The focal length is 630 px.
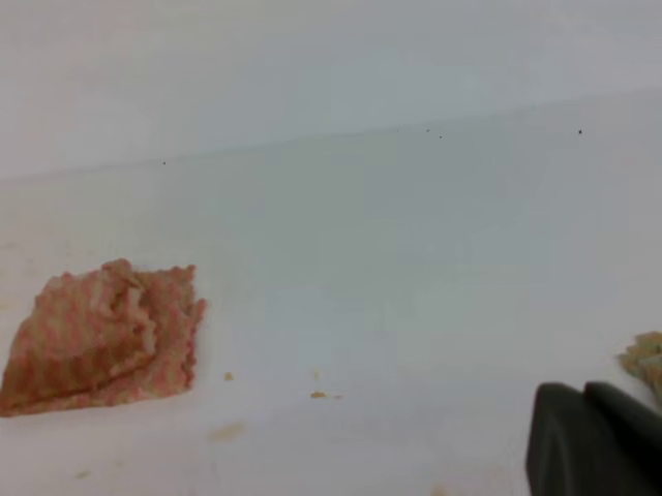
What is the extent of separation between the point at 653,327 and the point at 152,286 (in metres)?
0.302

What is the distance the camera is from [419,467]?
29.6cm

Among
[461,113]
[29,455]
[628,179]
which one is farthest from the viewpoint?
[461,113]

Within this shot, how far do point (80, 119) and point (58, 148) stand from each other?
36 mm

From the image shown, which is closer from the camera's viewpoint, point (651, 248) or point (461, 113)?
point (651, 248)

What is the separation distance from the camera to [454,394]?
1.080ft

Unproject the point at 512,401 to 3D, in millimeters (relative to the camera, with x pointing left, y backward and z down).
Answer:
(-98, -323, 69)

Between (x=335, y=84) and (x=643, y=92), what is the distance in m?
0.303

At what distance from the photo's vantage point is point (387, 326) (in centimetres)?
37.3

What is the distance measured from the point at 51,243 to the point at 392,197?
26.0 cm

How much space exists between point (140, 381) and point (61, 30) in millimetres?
328

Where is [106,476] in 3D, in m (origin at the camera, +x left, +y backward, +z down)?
(0.102, -0.303, 0.101)

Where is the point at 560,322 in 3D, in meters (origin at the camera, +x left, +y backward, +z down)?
(-0.139, -0.366, 0.033)

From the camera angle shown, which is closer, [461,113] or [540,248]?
[540,248]

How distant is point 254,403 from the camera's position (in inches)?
13.09

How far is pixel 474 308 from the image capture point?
15.02 inches

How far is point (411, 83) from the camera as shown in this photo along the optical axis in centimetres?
58.3

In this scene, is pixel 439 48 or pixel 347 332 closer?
pixel 347 332

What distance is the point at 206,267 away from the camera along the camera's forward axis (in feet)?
1.419

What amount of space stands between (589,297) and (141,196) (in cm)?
34.9

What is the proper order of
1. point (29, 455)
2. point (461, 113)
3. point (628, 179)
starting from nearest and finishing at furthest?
point (29, 455) < point (628, 179) < point (461, 113)

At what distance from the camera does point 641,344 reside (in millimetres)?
344

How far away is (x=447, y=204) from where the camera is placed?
0.477 meters
